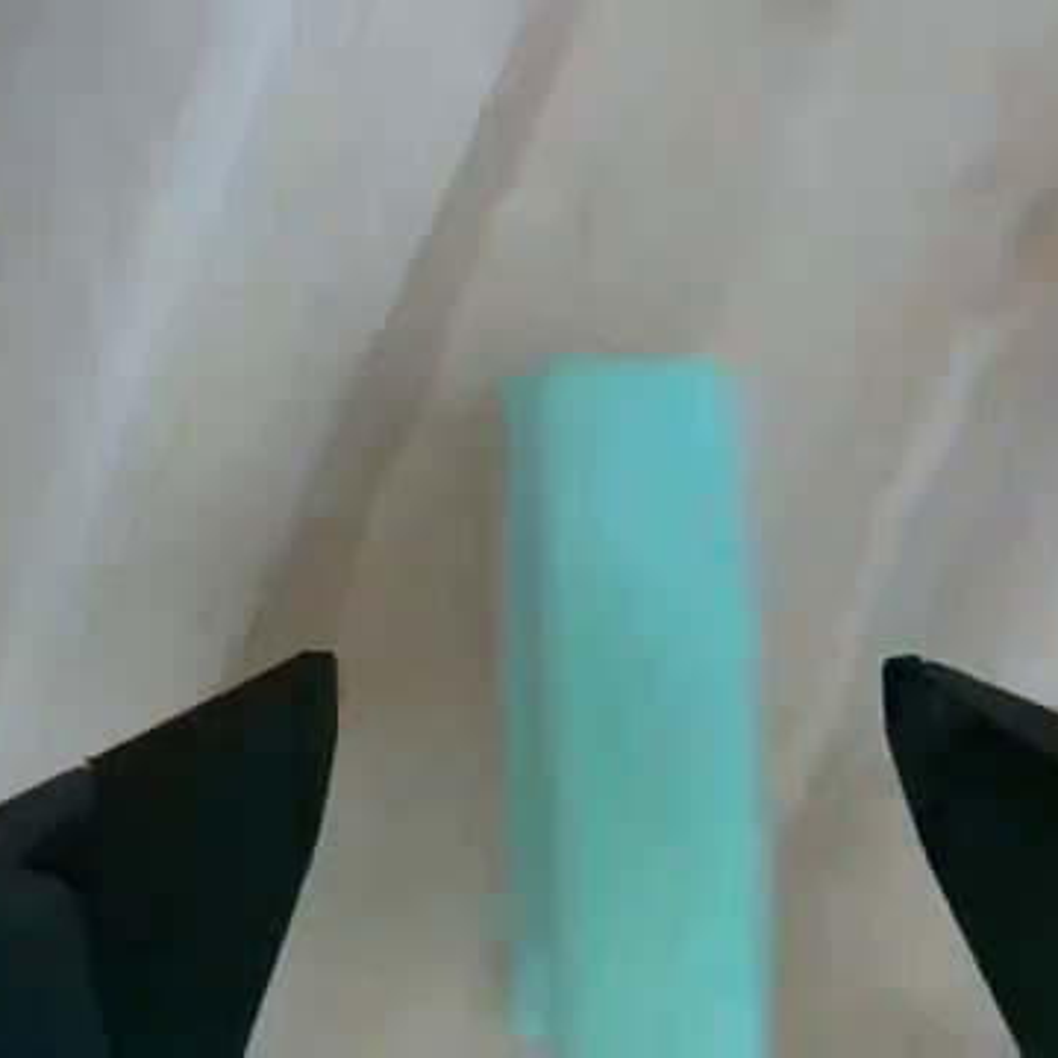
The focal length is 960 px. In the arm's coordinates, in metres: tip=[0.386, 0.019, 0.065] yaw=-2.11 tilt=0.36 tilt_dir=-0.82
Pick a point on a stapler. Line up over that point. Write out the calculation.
Stapler: pixel (630, 692)
Spot straight below the gripper: (560, 647)
Gap right in the picture ≈ 0.013 m
Gap up in the picture ≈ -0.008 m
Picture right, in the arm's axes = (cos(yaw), sin(yaw)) = (cos(-2.11), sin(-2.11)) = (-0.513, -0.858)
Picture up, in the arm's axes = (-sin(yaw), cos(yaw)) = (0.858, -0.513)
Move = gap right × picture right + gap up × picture up = 0.013 × (-0.513, -0.858) + (-0.008) × (0.858, -0.513) = (-0.014, -0.007) m
Target = tip + move = (0.386, 0.019) + (-0.014, -0.007) = (0.372, 0.012) m
Distance to move = √((-0.014)² + (-0.007)²) = 0.016 m
Lined up before the move (within 0.02 m)? 0.016 < 0.02, so yes
